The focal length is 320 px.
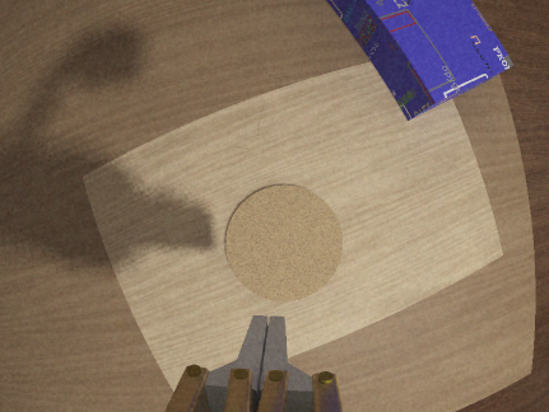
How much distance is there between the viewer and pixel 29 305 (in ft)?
0.798

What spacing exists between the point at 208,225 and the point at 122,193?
0.080 meters

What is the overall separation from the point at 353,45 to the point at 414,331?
0.261 meters

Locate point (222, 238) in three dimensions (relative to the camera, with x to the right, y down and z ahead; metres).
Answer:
(-0.041, 0.025, 0.246)

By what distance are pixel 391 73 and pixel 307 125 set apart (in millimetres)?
83

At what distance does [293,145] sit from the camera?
24.7cm

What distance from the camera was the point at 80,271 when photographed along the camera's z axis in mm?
245

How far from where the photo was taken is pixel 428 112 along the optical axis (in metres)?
0.249

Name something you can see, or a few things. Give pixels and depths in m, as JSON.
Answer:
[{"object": "box", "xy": [398, 8], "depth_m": 0.198}, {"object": "coaster", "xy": [284, 243], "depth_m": 0.242}]

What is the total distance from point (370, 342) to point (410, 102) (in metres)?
0.205

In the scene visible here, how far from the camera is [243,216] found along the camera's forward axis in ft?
0.794

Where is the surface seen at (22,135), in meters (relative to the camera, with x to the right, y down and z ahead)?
(-0.259, -0.077, 0.247)

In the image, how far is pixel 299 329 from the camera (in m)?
0.244

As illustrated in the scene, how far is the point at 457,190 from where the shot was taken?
24.7 centimetres

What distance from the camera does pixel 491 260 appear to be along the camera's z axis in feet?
0.808
